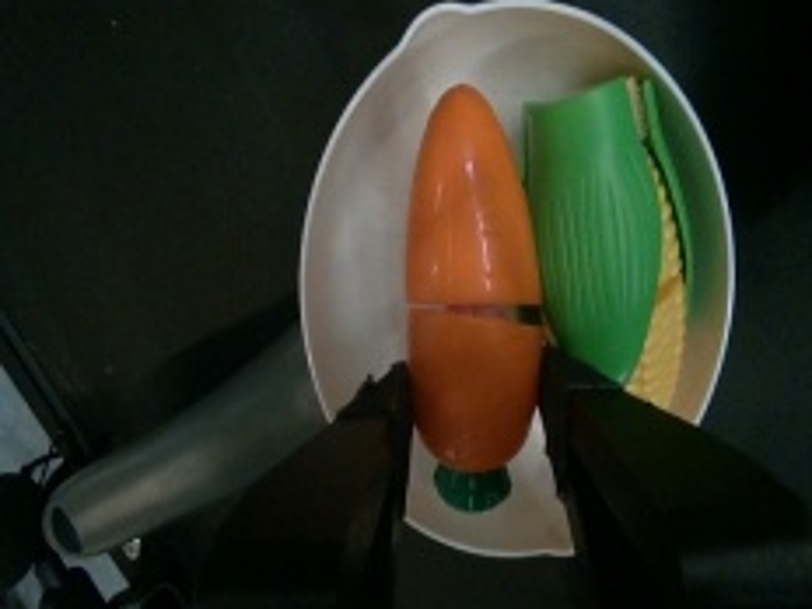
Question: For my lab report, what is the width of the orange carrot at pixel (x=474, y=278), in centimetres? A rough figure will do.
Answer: 3cm

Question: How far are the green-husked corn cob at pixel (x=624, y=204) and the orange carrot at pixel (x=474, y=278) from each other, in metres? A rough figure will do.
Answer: Looks like 0.04m.

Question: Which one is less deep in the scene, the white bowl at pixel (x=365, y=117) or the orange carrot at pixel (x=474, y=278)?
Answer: The orange carrot is closest.

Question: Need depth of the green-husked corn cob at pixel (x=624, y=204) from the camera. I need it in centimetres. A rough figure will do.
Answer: That's 14cm.

